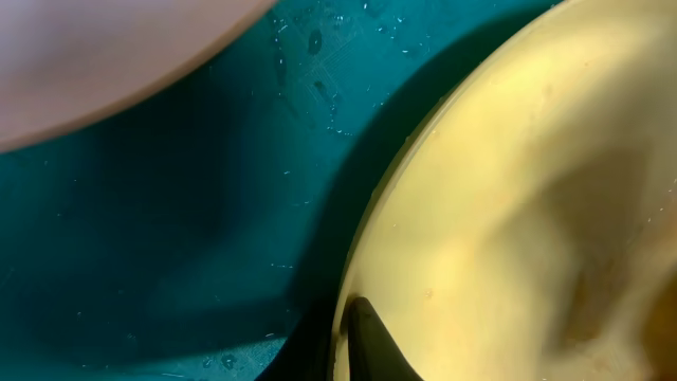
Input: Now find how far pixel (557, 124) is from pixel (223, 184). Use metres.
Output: Around 0.096 metres, point to point.
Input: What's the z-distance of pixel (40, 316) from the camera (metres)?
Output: Approximately 0.075 metres.
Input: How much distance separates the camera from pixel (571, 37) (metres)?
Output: Approximately 0.095 metres.
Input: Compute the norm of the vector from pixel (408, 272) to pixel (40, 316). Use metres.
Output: The distance is about 0.089 metres.
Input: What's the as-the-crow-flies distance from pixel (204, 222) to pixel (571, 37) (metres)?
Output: About 0.110 metres apart.
